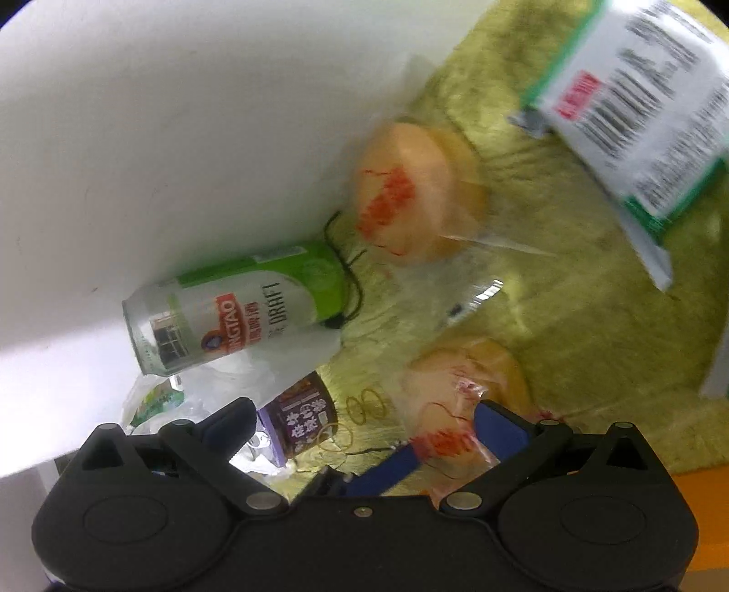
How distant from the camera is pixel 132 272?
180 mm

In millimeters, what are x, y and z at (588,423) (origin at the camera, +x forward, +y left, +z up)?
(140, -113, -53)

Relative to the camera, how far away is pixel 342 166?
0.199 meters

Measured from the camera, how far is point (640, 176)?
72mm

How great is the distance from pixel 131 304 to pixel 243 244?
8.9 cm

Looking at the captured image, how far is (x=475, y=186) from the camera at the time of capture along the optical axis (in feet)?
0.446

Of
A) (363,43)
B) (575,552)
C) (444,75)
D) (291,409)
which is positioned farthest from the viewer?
(291,409)

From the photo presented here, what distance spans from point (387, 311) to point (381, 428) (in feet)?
0.380

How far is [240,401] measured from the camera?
0.121 meters

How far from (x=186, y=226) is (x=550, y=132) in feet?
0.640

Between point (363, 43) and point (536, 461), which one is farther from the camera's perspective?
point (363, 43)

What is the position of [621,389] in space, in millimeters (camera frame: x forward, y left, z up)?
(123, -118, -32)

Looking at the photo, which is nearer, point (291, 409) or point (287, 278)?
point (287, 278)

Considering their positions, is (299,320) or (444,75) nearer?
(444,75)

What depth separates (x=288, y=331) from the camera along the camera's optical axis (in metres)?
0.247

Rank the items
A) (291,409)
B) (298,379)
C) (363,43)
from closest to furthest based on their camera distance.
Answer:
(363,43) → (298,379) → (291,409)

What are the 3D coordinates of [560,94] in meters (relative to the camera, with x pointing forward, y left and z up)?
(0.080, -0.064, 0.074)

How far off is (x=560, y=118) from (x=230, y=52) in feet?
0.388

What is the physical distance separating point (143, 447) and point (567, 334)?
172 millimetres

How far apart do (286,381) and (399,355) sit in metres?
0.095

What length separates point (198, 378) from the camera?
0.812 ft

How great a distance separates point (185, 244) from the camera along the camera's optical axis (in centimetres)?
18.9

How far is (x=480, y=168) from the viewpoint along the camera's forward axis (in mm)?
147
